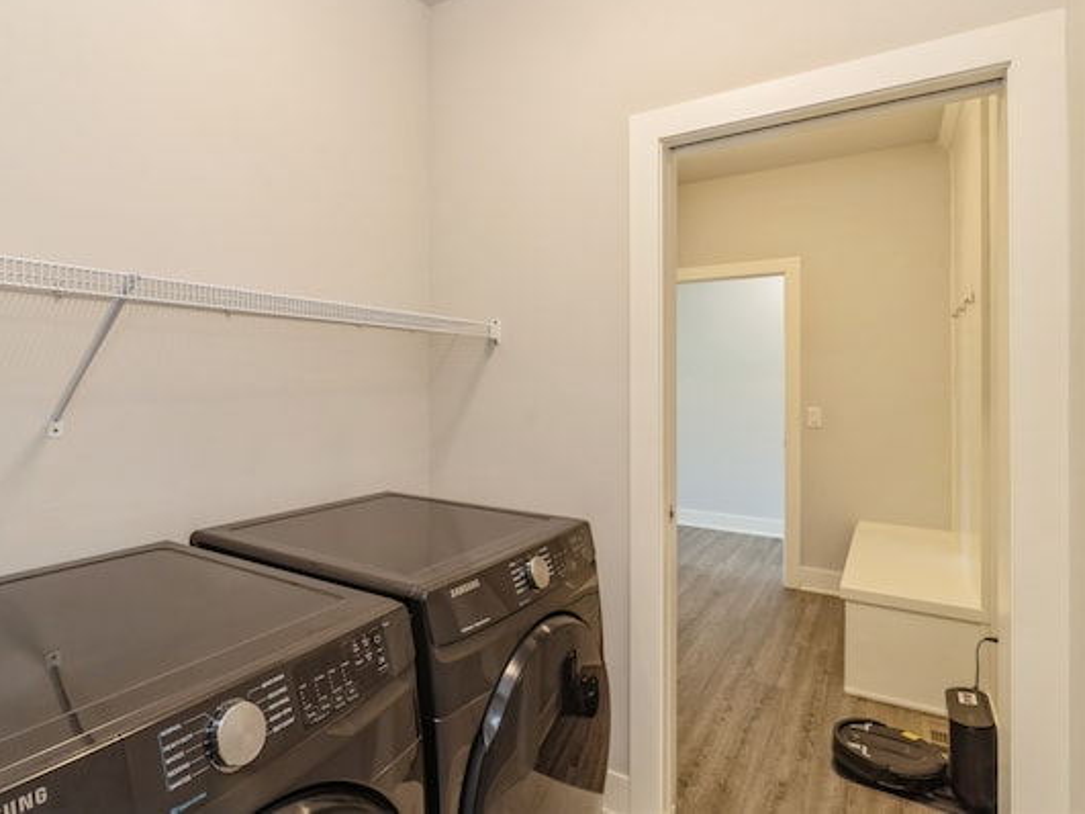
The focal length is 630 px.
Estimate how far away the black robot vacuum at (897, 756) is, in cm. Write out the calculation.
Edges: (832, 736), (948, 779)
Real size ≈ 42.2 cm
Size in the image = √((948 - 832)² + (779 - 736)²) = 124 px
Depth = focal length · real size / size in the image = 630 · 42.2 / 124 = 214.4 cm
